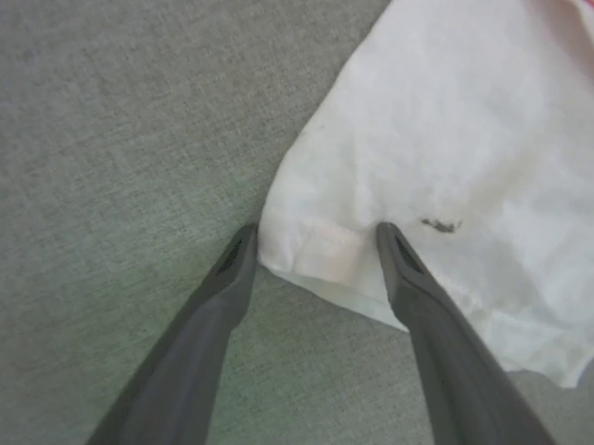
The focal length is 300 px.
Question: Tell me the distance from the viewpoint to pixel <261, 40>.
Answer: Roughly 77 millimetres from the viewpoint.

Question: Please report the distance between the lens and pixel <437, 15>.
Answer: Pixel <437, 15> sits about 79 millimetres away.

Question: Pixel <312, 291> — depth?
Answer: The camera is 94 millimetres from pixel <312, 291>.

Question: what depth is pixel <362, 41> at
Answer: That's 79 millimetres.

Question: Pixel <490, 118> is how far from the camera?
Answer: 88 millimetres or so.

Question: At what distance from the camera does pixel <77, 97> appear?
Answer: Depth: 78 millimetres.

